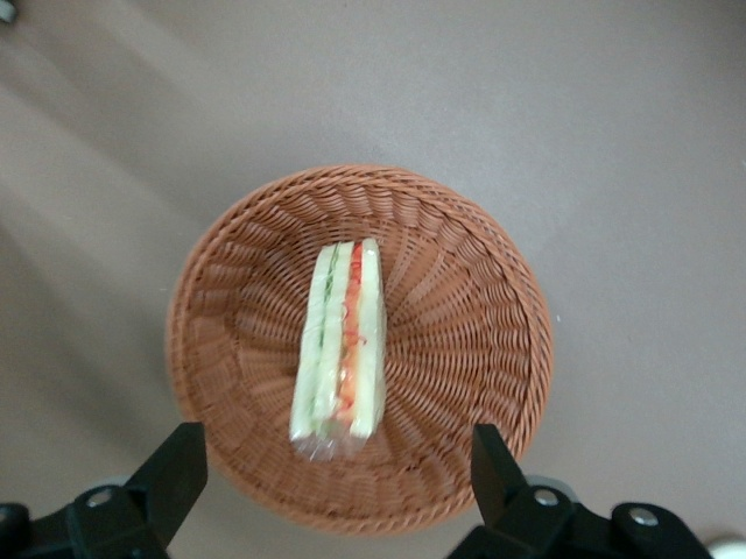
(1) Point to the sandwich, then give the depth in mm.
Solution: x=339, y=351, 291 mm
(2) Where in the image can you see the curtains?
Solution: No curtains visible.
(3) What's the forward offset of the basket seen at x=478, y=351 from the fingertips along the tool axis? In mm, please.
Solution: 210
